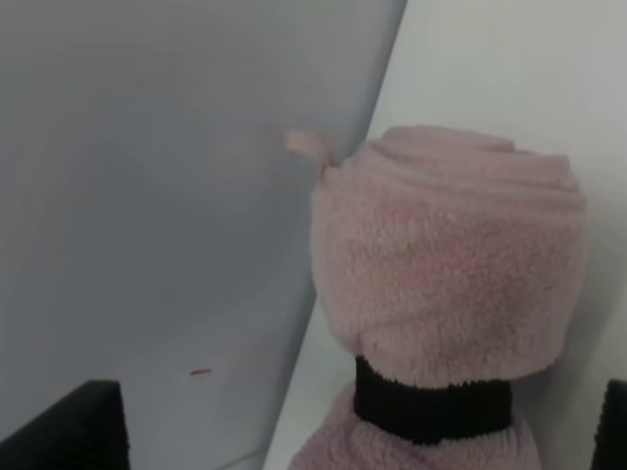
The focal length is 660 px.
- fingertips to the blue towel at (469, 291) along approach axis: Not in view.
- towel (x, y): (446, 275)
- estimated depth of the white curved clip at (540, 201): Not in the image.
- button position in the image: Not in frame.
